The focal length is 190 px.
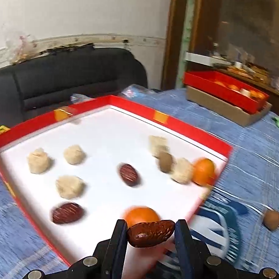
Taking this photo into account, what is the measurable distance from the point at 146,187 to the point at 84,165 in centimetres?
8.2

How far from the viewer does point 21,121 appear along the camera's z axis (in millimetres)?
892

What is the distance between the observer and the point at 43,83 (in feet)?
3.144

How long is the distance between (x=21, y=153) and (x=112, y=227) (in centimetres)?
17.5

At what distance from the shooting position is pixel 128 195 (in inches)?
7.38

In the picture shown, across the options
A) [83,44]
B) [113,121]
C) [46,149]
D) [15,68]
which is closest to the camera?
[46,149]

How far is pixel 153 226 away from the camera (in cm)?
10.6

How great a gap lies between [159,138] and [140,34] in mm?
1489

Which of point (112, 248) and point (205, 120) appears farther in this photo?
point (205, 120)

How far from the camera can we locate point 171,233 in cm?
10.4

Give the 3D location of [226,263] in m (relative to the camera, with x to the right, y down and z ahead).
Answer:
(0.040, 0.054, 0.063)

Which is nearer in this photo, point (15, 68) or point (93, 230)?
point (93, 230)

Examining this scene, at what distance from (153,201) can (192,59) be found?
1.148 metres

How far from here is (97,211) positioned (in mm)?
165

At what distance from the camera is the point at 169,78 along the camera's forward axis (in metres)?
1.483

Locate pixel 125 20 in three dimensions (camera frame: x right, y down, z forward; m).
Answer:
(-0.120, -0.986, 1.305)

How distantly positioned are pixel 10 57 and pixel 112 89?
0.723 m

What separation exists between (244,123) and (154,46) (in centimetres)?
139.8

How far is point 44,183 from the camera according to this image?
0.188 meters

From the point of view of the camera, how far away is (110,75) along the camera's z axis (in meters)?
1.207

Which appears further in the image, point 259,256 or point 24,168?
point 24,168

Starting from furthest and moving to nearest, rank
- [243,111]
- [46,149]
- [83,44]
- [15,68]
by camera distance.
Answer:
[83,44]
[15,68]
[243,111]
[46,149]

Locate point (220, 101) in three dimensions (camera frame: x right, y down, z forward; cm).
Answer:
(20.8, -11.0, 45.5)
